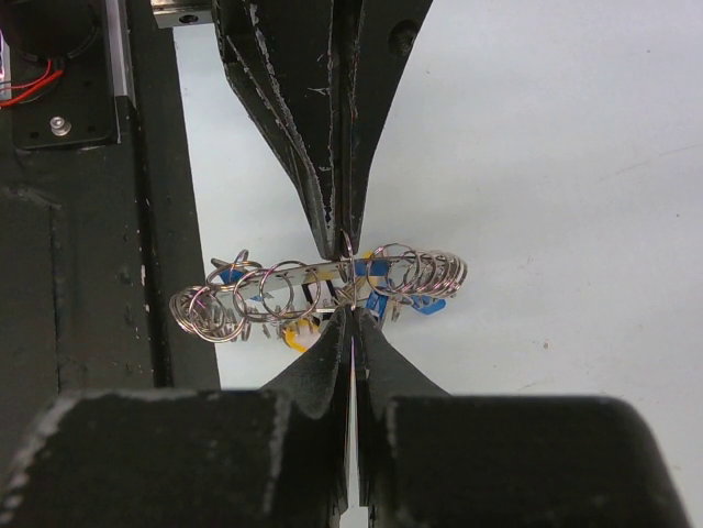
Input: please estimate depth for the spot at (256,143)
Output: 34.9 cm
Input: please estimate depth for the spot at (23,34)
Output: 31.0 cm
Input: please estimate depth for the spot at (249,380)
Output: 30.7 cm
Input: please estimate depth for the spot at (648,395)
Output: 33.5 cm
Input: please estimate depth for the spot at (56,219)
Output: 31.2 cm
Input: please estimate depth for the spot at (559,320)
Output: 34.3 cm
